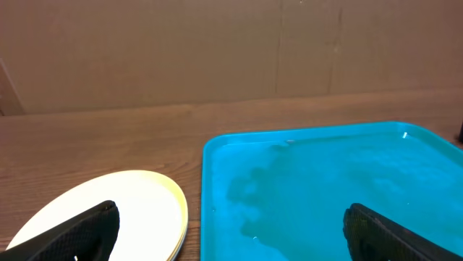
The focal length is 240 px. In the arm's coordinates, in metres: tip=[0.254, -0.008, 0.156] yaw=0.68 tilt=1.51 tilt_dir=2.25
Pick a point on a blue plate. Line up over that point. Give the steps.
Blue plate: at (286, 177)
Where the gripper would land: below the image
Error right in the image ≈ 0.078 m
Error up in the image ≈ 0.207 m
Image right, in the arm's axes = (cos(yaw), sin(yaw)) = (cos(0.68), sin(0.68)) = (0.778, 0.629)
Image up, in the arm's axes = (-sin(yaw), cos(yaw)) = (-0.629, 0.778)
Move = error right × image right + error up × image up = 0.078 × (0.778, 0.629) + 0.207 × (-0.629, 0.778) = (-0.070, 0.210) m
Goal = tip + move = (0.254, -0.008) + (-0.070, 0.210) = (0.184, 0.202) m
Length of the move = √((-0.070)² + 0.210²) = 0.221 m
Lined up to begin with (within 0.02 m)? 0.221 ≥ 0.02, so no
